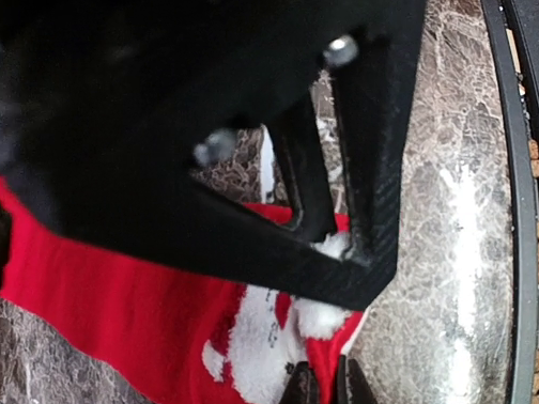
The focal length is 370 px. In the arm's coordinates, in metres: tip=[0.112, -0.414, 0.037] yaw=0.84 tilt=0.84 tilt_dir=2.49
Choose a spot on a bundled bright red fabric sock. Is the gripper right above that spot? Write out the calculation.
Bundled bright red fabric sock: at (211, 346)
Where the gripper would land: (327, 371)
Error right in the image ≈ -0.041 m
Error up in the image ≈ 0.005 m
Image right, in the arm's axes = (cos(yaw), sin(yaw)) = (cos(0.84), sin(0.84)) = (0.667, 0.745)
Image up, in the arm's axes = (-sin(yaw), cos(yaw)) = (-0.745, 0.667)
Move = error right * image right + error up * image up = -0.041 * (0.667, 0.745) + 0.005 * (-0.745, 0.667) = (-0.031, -0.027) m
Target = tip + move = (0.112, -0.414) + (-0.031, -0.027) = (0.081, -0.441) m
Length of the move = sqrt((-0.031)^2 + (-0.027)^2) = 0.041 m
Lined up (within 0.02 m)? 0.041 >= 0.02, so no
